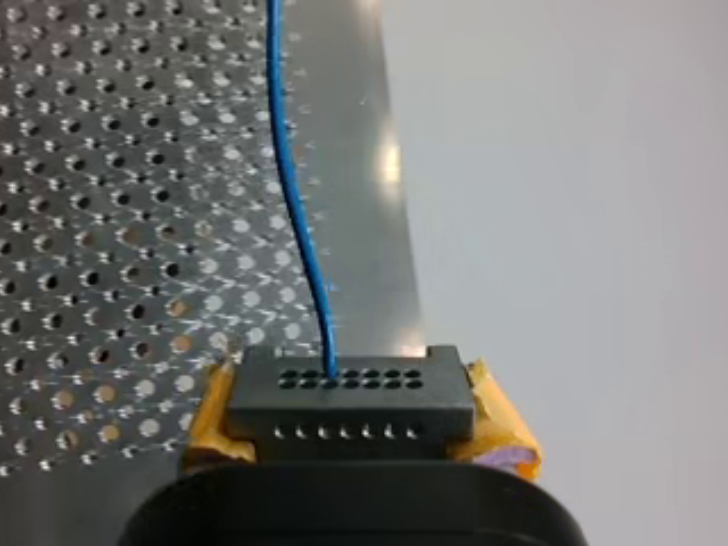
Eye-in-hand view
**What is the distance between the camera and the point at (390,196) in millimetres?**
roughly 384 millimetres

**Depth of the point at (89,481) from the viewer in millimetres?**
roughly 338 millimetres

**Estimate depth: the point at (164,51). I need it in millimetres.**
roughly 367 millimetres

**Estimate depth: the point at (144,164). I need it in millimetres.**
roughly 359 millimetres

